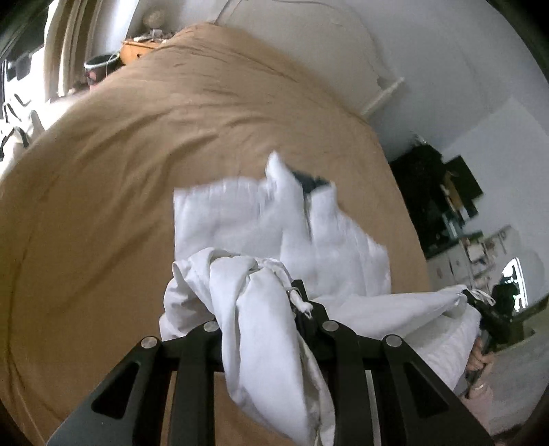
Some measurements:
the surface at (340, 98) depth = 1.33 m
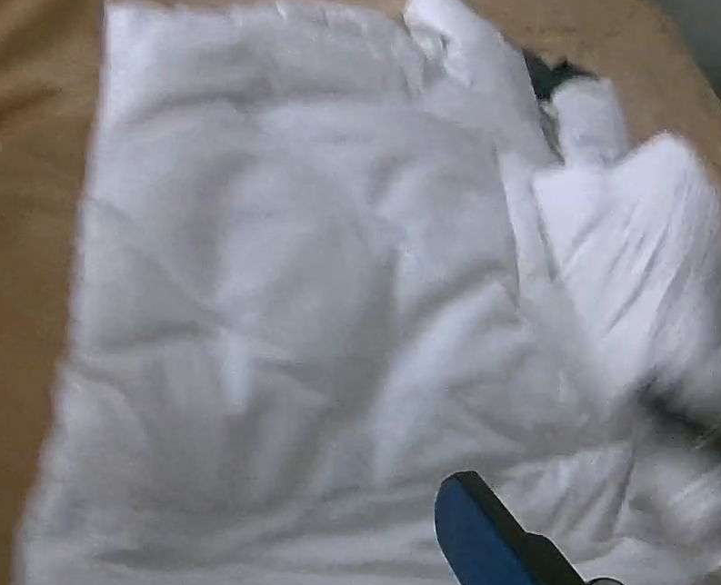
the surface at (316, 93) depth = 0.22 m
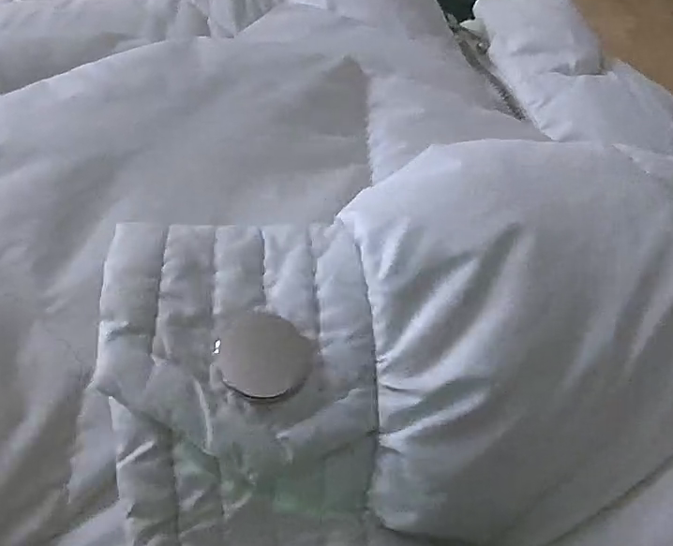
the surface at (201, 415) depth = 0.09 m
